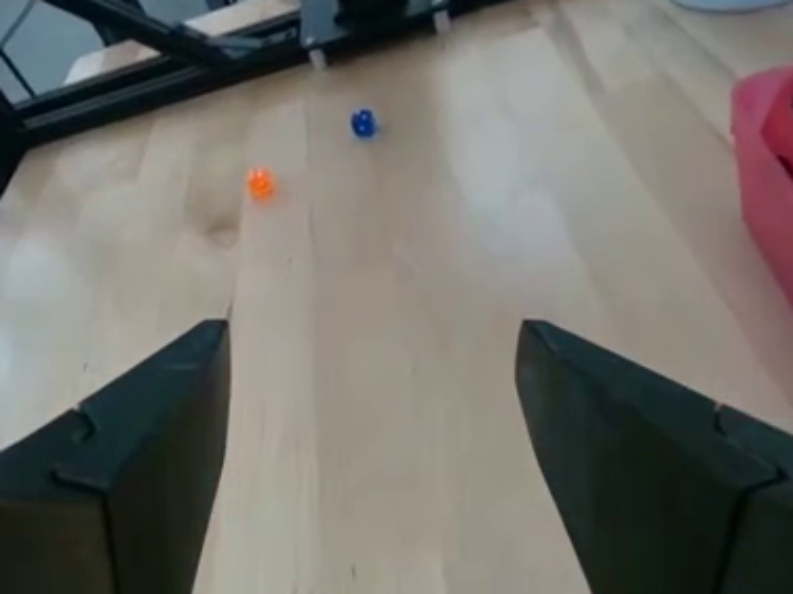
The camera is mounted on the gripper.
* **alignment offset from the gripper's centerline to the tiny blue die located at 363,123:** 20 millimetres to the right, 40 millimetres down
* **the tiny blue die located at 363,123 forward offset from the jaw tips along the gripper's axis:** 376 millimetres
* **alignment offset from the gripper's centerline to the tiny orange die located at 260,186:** 50 millimetres to the left, 78 millimetres down
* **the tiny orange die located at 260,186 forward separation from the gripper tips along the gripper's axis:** 349 millimetres
